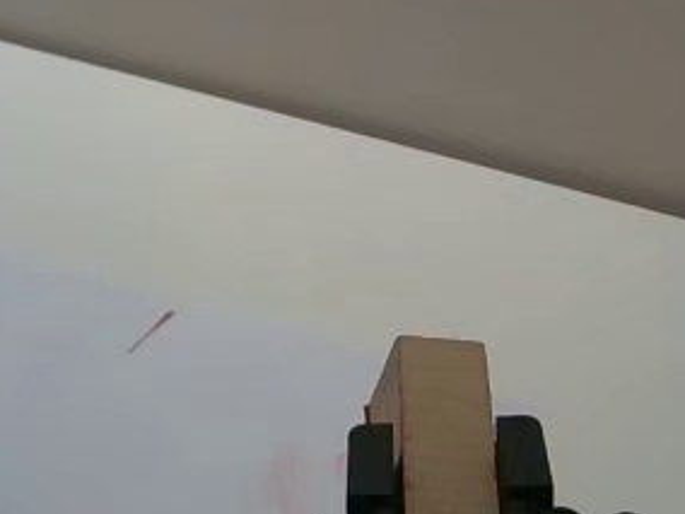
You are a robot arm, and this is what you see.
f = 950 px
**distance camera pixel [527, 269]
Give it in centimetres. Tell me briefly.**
The camera sees pixel [527, 269] at a depth of 34.1 cm.

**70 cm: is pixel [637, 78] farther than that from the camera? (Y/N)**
N

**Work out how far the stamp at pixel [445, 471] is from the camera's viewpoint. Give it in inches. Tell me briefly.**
The depth of the stamp at pixel [445, 471] is 6.5 in.

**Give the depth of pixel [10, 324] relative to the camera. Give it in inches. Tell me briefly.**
Measured from the camera, pixel [10, 324] is 12.8 in away.

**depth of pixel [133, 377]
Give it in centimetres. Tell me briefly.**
Along the camera's viewing axis, pixel [133, 377] is 31.1 cm out.

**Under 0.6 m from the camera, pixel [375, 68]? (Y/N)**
Y

